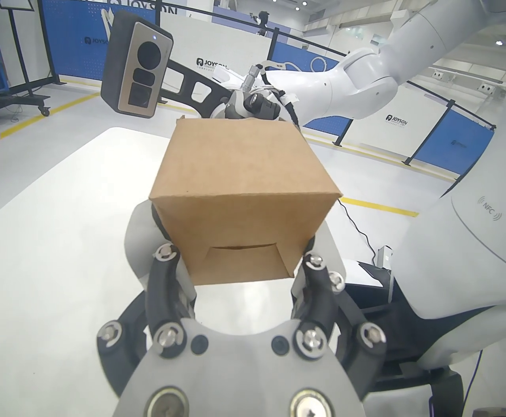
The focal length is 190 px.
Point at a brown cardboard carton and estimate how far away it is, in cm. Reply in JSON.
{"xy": [241, 173], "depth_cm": 8.6}
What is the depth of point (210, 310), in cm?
26.8
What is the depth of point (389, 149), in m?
3.216
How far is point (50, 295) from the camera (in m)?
0.226
